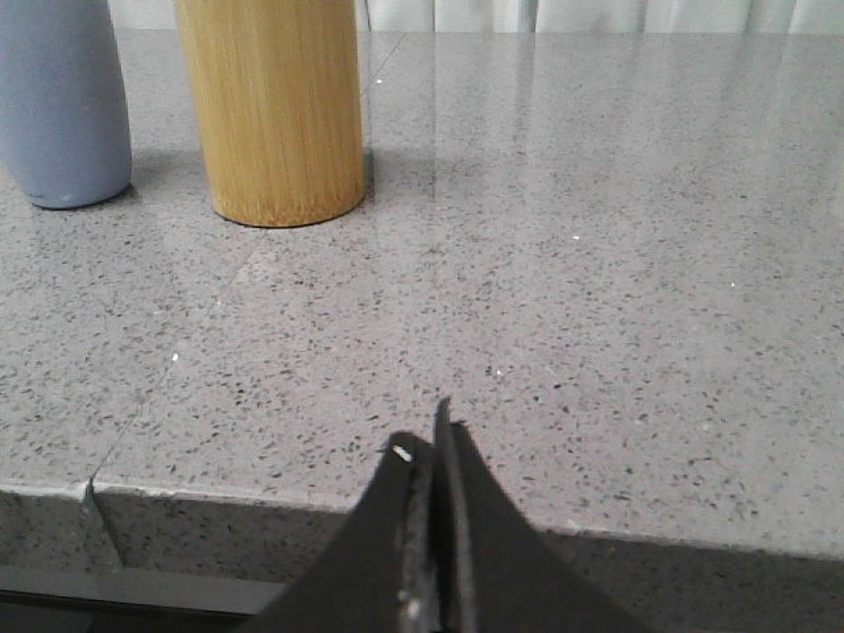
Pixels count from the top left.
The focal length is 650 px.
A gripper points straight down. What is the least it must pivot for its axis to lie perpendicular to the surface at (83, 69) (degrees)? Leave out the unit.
85

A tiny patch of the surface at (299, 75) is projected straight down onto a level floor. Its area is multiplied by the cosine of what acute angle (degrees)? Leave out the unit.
90

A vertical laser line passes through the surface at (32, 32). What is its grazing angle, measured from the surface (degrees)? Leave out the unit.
3

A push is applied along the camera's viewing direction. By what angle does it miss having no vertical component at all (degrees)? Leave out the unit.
34

